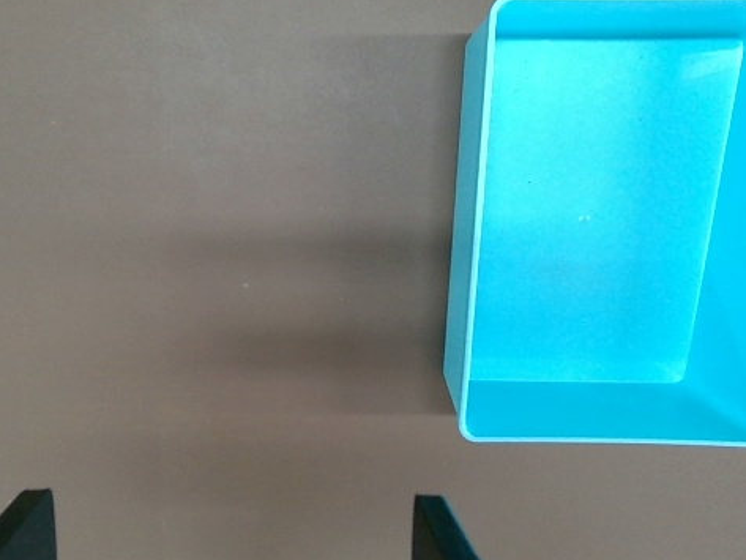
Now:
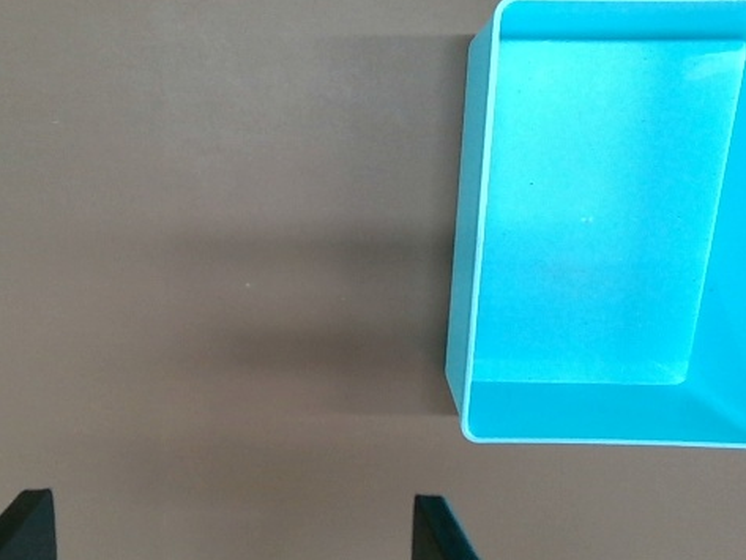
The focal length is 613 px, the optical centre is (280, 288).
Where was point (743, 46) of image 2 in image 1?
[740, 44]
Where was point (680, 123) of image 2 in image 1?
[677, 122]
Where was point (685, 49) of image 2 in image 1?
[682, 48]
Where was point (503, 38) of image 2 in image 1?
[499, 37]
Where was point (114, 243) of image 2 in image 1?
[112, 244]
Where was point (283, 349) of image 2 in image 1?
[281, 349]
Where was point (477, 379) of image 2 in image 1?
[474, 378]
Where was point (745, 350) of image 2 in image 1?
[743, 349]
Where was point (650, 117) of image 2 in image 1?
[647, 116]
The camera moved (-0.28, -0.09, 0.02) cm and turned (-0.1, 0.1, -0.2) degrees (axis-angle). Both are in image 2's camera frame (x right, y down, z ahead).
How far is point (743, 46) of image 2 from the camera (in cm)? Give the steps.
In image 1: (740, 44)
Lens distortion: small
Without the rotation = (740, 44) rotated by (0.1, -0.1, 0.2) degrees = (739, 45)
Shift in x = 739 - 743 = -4 px, too small to triangulate
Depth by eye ≈ 48.7 cm
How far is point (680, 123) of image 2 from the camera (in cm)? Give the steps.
In image 1: (677, 122)
Lens distortion: small
Without the rotation = (677, 122) rotated by (0.1, -0.1, 0.2) degrees = (676, 122)
Shift in x = 676 - 680 = -4 px, too small to triangulate
Depth by eye ≈ 50.3 cm
